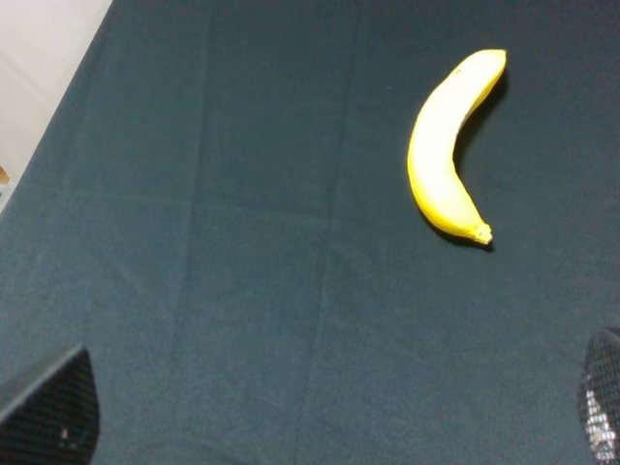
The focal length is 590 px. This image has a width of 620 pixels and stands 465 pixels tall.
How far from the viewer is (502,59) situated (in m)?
0.463

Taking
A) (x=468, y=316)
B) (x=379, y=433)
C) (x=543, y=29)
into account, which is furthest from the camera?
(x=543, y=29)

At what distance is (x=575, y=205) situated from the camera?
1.379 feet

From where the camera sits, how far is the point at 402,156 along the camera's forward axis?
441 millimetres

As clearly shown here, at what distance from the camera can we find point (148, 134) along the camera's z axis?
44.6cm

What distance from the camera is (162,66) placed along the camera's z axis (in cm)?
48.6

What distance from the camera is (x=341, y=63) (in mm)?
494

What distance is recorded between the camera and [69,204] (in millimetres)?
411

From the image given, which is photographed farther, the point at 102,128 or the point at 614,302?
the point at 102,128

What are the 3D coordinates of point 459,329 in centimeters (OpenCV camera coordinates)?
(9.4, 6.3, 36.8)

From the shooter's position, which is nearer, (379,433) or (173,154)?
(379,433)

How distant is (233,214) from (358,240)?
0.290ft

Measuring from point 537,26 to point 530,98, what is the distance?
3.58 inches

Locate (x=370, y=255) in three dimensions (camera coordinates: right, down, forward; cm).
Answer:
(4.1, 1.7, 39.5)

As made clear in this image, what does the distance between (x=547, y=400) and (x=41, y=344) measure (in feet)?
0.988

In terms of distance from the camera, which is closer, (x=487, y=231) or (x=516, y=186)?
(x=487, y=231)

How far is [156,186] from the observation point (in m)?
0.420

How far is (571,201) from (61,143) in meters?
0.372

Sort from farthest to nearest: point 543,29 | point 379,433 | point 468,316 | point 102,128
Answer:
point 543,29
point 102,128
point 468,316
point 379,433

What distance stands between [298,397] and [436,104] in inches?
9.15

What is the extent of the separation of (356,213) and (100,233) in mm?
174

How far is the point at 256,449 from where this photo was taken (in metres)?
0.327

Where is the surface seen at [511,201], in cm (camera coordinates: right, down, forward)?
(14.3, -1.9, 42.1)
